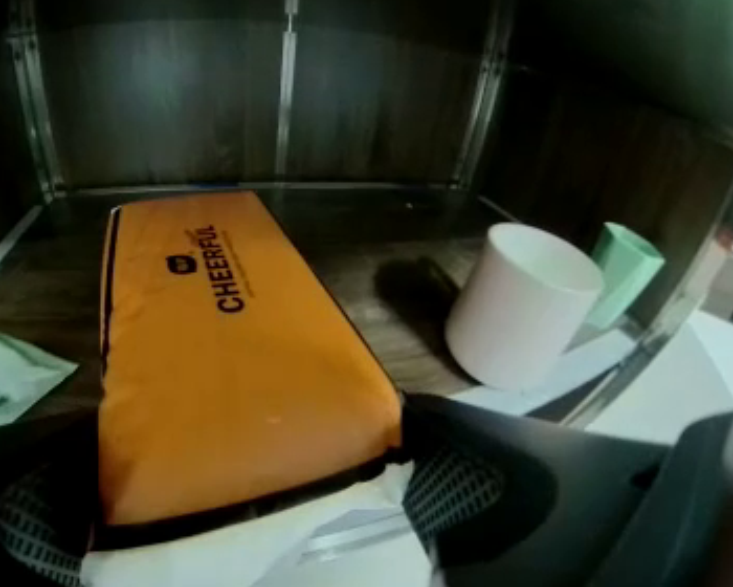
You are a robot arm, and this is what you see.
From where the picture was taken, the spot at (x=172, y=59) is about 28cm away.
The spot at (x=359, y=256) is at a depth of 31cm.
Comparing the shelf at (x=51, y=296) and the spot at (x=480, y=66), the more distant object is the spot at (x=480, y=66).
